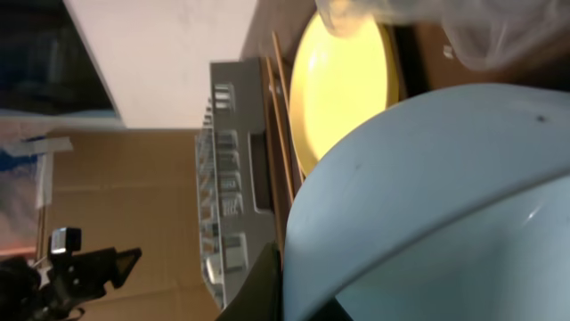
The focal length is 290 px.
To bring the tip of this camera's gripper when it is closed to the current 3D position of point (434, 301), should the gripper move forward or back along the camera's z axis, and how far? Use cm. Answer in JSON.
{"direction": "forward", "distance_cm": 1.9}

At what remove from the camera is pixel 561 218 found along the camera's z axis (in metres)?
0.097

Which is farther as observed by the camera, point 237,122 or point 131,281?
point 131,281

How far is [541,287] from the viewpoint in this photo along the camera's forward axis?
0.342 ft

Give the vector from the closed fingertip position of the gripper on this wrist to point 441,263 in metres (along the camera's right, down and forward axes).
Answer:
(0.063, 0.007, 0.019)

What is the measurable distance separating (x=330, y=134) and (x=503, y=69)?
0.178 metres

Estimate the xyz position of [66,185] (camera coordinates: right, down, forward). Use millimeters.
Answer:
(-745, 89, 988)

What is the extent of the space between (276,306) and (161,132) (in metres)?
1.190

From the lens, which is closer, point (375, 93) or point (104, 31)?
point (375, 93)

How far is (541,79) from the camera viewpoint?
0.443ft

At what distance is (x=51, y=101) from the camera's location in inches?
36.92

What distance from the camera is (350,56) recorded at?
273 mm

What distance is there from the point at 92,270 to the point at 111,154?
716mm

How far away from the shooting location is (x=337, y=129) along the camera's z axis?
301 mm

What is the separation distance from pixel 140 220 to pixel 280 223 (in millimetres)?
749

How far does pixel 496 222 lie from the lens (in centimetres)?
10.9

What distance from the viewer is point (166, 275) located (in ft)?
3.316

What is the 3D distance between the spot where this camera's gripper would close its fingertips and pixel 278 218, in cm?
41.5

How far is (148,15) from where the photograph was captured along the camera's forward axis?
594 mm

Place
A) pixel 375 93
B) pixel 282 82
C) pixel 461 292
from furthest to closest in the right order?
pixel 282 82 > pixel 375 93 > pixel 461 292

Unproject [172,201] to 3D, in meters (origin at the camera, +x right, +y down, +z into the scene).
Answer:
(-0.413, 0.160, 1.083)

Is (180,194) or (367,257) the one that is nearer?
(367,257)

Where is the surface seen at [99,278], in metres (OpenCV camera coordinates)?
(-0.294, 0.192, 0.461)

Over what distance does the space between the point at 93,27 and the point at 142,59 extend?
0.130 m

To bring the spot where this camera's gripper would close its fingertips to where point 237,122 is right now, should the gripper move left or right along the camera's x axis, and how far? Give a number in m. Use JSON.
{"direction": "left", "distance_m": 0.084}

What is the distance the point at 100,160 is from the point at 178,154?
10.68 inches

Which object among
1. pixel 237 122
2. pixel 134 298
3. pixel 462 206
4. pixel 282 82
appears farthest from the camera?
pixel 134 298
